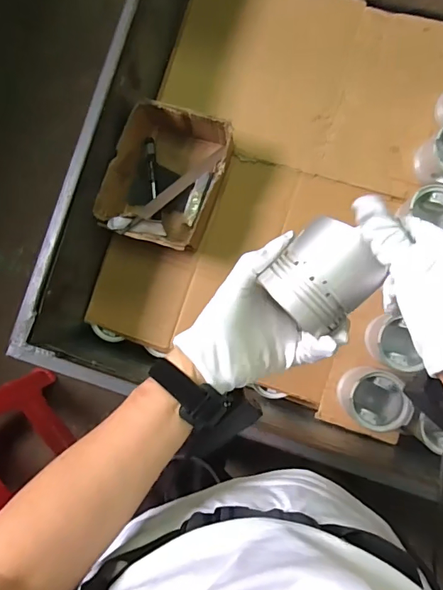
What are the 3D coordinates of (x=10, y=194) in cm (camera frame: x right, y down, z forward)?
(-74.3, -35.4, 156.2)

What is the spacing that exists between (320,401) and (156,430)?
0.417m

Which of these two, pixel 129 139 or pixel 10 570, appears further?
pixel 129 139

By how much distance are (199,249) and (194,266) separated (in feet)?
0.097

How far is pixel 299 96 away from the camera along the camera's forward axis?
0.768m

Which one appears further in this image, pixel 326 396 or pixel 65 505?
pixel 326 396

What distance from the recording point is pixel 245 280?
1.321ft

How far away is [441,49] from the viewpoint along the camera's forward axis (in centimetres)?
73.4

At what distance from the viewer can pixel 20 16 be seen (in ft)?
4.956

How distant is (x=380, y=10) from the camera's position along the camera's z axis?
0.750 metres

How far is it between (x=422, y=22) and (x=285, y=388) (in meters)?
0.653

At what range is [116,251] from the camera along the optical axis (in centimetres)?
77.0

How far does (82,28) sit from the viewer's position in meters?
1.674

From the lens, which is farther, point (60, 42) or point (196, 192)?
point (60, 42)

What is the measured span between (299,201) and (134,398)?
1.639 feet

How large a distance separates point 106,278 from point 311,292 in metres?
0.476

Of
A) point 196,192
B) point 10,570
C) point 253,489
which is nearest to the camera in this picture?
point 10,570

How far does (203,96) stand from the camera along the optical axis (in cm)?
77.8

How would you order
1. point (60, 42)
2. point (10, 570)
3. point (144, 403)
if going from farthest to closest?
1. point (60, 42)
2. point (144, 403)
3. point (10, 570)

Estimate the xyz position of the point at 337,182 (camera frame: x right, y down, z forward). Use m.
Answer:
(0.194, -0.188, 0.747)

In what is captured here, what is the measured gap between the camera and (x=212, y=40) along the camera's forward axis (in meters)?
0.785

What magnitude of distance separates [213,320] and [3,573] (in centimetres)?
23.0

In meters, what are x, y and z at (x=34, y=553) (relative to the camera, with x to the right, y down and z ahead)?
(-0.127, 0.175, 0.309)
